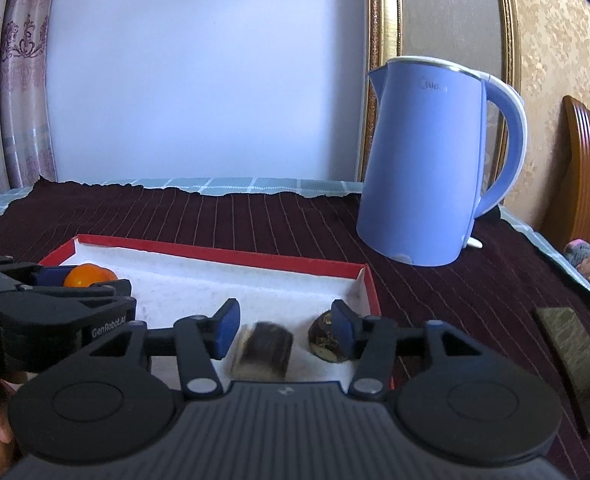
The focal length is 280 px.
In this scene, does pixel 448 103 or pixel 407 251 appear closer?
pixel 448 103

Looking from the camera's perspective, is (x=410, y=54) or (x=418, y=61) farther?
(x=410, y=54)

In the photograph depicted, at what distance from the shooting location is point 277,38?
615 mm

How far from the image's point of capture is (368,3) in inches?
17.95

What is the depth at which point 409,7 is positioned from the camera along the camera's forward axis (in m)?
0.455

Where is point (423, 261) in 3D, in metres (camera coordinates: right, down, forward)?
(0.150, 0.026, 0.307)

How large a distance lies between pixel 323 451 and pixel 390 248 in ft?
0.993

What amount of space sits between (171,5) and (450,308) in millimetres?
989

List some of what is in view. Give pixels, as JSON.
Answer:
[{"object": "round dark brown fruit", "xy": [327, 342]}]

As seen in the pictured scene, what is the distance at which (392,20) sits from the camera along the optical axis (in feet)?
1.546

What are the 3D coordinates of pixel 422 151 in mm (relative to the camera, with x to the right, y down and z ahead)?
(136, -93, 270)

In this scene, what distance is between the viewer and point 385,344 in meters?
0.076

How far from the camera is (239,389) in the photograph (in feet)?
0.183

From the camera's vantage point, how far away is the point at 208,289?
9.86 inches

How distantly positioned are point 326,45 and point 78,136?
0.942 meters

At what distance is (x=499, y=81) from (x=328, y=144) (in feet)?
1.780

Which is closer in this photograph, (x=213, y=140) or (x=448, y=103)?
(x=448, y=103)

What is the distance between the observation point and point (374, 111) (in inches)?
22.81
